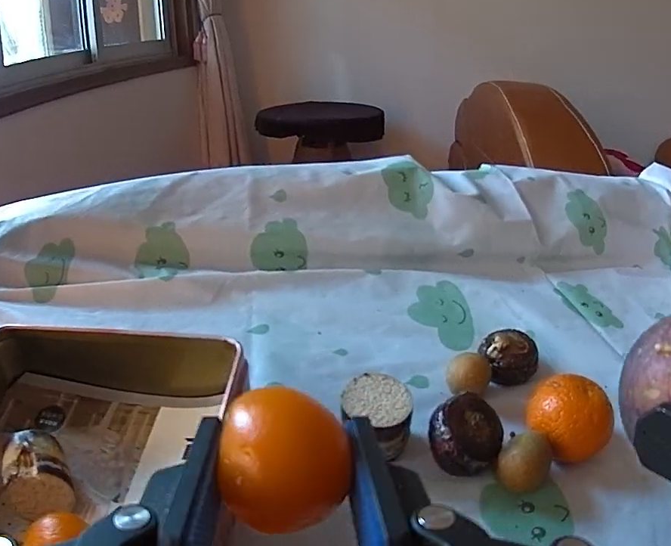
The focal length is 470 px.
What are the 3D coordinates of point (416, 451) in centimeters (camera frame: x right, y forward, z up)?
(4.0, 20.6, -8.4)

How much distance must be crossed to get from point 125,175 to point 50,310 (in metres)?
1.56

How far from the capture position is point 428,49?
2186 millimetres

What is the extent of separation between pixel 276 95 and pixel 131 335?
8.008ft

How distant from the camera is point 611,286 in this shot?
1.146ft

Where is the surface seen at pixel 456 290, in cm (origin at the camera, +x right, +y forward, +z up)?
(8.8, 32.7, -1.1)

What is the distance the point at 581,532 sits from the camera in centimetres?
16.0

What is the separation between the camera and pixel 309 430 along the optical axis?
10.0 cm

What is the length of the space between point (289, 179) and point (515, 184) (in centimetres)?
20.6

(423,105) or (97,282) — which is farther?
(423,105)

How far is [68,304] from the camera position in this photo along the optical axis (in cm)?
30.0

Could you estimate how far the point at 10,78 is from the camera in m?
1.07

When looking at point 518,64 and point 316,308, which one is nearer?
point 316,308

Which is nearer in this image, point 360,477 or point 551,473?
point 360,477

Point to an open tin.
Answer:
(117,336)

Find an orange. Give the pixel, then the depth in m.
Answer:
[285,459], 0.094 m

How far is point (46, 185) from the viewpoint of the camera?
124.3 cm

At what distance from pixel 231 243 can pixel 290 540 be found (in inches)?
9.21

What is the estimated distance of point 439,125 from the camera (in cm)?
236.3
